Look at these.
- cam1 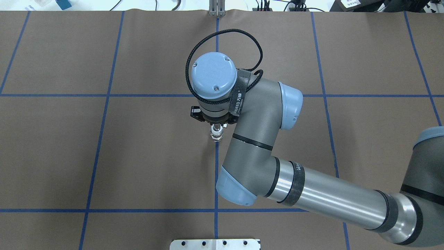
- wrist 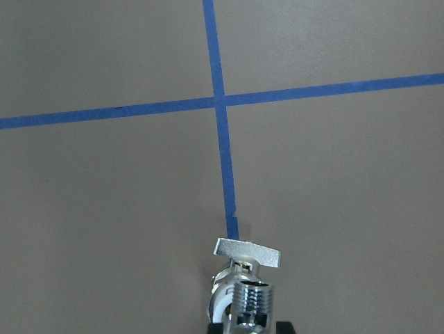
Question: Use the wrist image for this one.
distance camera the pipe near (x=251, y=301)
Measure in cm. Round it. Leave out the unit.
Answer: 17

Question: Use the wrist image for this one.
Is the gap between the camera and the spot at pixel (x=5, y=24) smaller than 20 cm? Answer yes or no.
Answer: No.

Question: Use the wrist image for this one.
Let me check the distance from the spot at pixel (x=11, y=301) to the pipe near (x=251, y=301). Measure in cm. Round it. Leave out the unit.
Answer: 23

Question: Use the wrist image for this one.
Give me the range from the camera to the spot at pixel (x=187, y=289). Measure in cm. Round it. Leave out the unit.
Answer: 28

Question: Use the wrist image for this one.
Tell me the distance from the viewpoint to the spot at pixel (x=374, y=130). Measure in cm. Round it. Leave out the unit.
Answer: 29

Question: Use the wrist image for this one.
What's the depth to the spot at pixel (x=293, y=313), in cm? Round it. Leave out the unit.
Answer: 28

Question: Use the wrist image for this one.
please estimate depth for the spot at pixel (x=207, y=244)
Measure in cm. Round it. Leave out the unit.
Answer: 28

